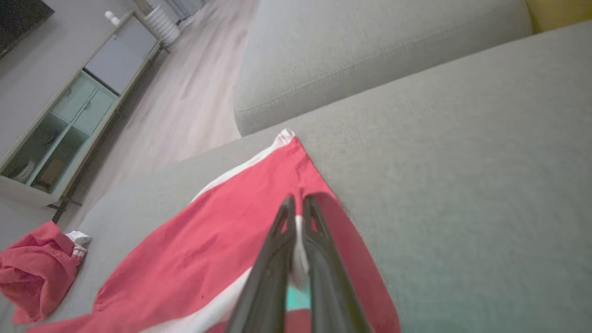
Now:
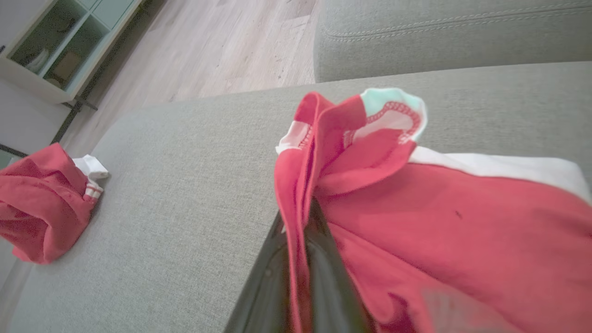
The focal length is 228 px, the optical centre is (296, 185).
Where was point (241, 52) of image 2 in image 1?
[202, 132]
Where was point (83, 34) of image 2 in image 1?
[66, 143]
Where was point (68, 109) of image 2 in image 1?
[54, 210]
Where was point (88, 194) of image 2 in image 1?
[75, 254]
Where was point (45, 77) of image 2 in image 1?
[32, 184]
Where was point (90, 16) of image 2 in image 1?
[72, 127]
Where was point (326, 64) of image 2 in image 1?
[242, 129]
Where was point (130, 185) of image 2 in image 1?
[105, 240]
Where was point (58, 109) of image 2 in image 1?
[44, 211]
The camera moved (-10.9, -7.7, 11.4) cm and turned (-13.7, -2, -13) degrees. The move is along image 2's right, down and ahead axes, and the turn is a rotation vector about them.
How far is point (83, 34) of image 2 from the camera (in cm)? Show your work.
Match in image 1: (66, 143)
Lens distortion: too large to triangulate
Estimated depth ≈ 150.5 cm
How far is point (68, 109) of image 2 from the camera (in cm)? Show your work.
Match in image 1: (54, 210)
Lens distortion: too large to triangulate
Estimated depth ≈ 161.0 cm
